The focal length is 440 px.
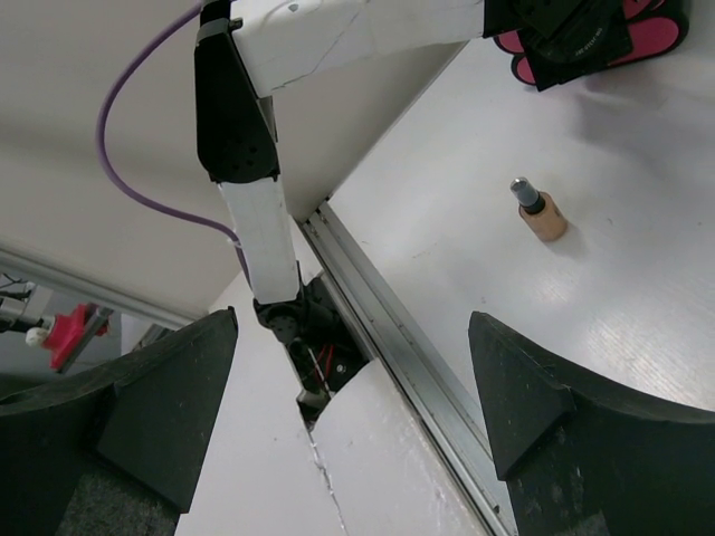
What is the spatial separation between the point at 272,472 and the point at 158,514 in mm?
584

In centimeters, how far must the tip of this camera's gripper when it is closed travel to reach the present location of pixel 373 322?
47.7

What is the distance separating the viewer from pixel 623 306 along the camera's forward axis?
0.420 meters

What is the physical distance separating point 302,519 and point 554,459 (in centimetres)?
56.7

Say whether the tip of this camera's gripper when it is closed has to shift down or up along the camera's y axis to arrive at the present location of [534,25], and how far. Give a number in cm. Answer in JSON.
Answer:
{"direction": "up", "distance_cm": 19.6}

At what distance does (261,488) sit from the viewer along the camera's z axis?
0.622m

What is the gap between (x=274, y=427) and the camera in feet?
2.154

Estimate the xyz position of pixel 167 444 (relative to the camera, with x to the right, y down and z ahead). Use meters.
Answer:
(-0.046, 0.042, 0.101)

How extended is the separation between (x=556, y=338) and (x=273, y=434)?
430mm

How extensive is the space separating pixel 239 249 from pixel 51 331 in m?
1.148

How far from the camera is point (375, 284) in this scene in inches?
25.54

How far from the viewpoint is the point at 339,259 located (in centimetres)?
73.1

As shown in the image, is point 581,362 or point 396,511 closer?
point 581,362

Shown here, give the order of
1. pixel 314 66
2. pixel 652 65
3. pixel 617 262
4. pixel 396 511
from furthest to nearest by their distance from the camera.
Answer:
pixel 652 65, pixel 396 511, pixel 617 262, pixel 314 66

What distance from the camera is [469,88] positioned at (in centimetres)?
69.6

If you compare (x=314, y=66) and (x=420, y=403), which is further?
(x=420, y=403)

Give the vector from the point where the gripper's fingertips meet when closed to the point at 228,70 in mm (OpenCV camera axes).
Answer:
(-90, -154, 153)

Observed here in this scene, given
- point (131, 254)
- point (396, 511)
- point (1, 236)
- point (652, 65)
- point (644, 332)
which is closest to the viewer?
point (644, 332)

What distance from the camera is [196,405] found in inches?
4.63

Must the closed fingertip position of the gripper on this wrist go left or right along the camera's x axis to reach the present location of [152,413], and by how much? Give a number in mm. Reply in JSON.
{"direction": "left", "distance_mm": 41}

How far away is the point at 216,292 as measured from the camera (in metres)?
0.895

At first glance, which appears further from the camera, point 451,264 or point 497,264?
point 451,264

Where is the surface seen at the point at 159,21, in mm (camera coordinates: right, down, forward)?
(-285, -333, 593)

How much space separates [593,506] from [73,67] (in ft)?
2.398

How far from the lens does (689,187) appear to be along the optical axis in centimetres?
42.7

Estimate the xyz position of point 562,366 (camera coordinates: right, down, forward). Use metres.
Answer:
(0.042, 0.022, 0.095)

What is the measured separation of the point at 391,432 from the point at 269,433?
0.757 ft
